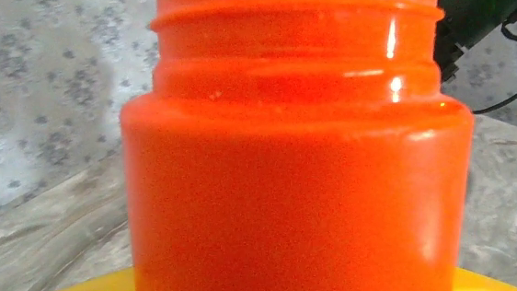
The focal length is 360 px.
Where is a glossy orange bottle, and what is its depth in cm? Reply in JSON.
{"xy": [296, 195], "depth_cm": 4.5}
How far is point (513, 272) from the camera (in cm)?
36.6
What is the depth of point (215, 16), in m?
0.05
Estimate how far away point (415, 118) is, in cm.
4.8
